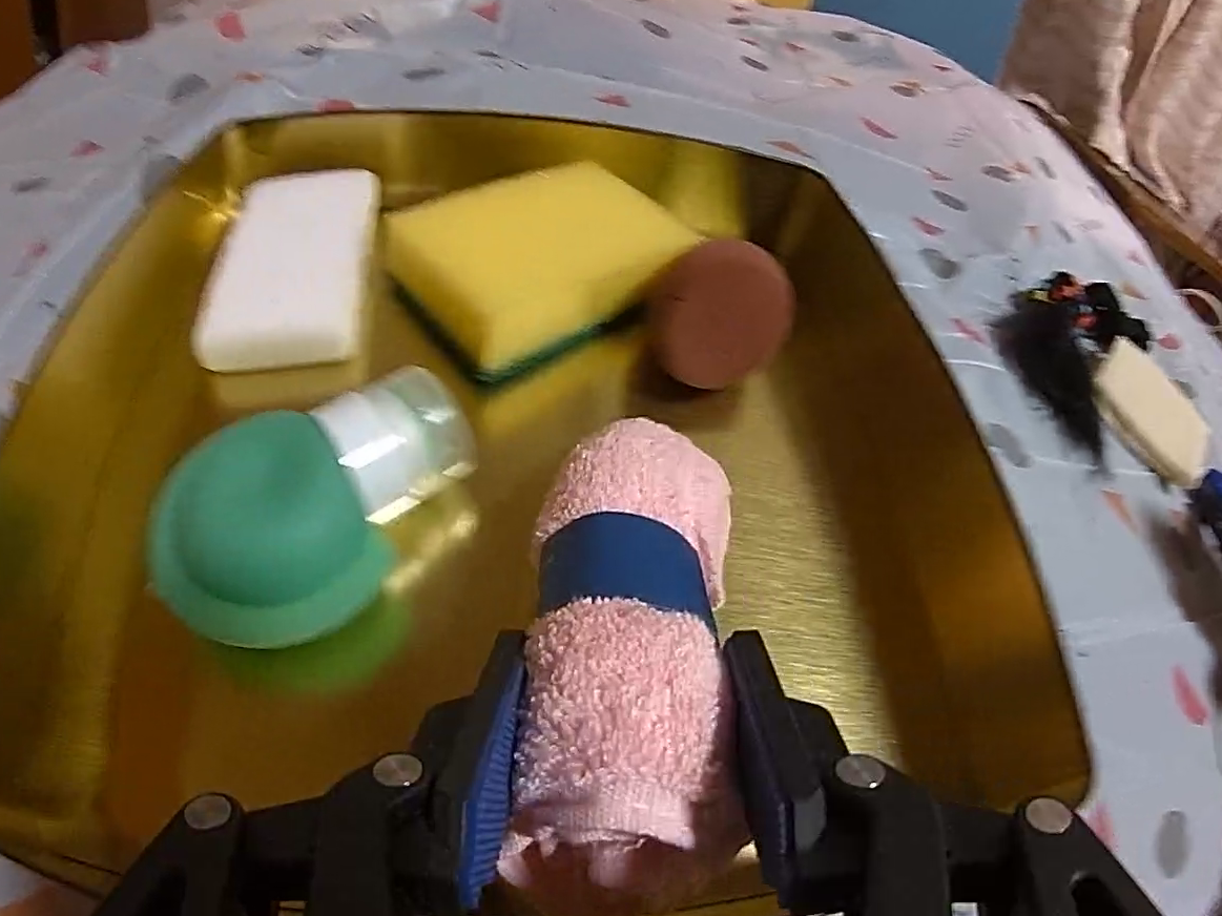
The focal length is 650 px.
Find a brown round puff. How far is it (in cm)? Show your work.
Position in the image: (724, 311)
Edges: (672, 265), (765, 365)
Apparent span = sqrt((765 - 672)^2 + (365 - 265)^2) = 137 px
Actual span ≈ 4.7 cm
Distance = focal length * actual span / apparent span = 650 * 4.7 / 137 = 22.3 cm
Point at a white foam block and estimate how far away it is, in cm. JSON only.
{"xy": [291, 285], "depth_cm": 19.6}
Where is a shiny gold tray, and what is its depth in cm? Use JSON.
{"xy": [853, 479], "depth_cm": 22.7}
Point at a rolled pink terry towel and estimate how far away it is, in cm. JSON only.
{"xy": [627, 647], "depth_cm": 10.0}
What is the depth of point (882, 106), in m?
0.55
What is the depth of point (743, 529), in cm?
20.6
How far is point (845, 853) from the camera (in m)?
0.07
